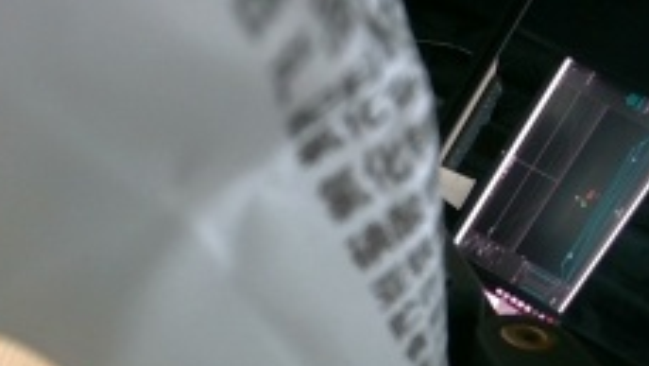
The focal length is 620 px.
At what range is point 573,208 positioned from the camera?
149.4cm

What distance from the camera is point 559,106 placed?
1.47 meters

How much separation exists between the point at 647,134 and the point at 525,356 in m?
1.59

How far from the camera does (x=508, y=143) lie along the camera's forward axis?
4.881ft

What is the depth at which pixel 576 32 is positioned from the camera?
1.50m

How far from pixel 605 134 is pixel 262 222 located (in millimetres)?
1571

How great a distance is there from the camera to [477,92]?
47.68 inches

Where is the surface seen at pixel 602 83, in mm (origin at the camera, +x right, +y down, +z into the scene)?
(638, -227, 1466)

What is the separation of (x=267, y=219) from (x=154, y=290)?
0.01 m

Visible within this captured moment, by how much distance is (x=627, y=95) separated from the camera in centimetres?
147.0

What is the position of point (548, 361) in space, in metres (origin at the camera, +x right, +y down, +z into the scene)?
(0.026, 0.021, 0.072)

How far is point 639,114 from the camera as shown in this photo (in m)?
1.48

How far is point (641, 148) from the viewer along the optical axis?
1.48 m

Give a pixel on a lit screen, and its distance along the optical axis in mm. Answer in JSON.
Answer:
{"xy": [579, 188], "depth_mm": 1489}
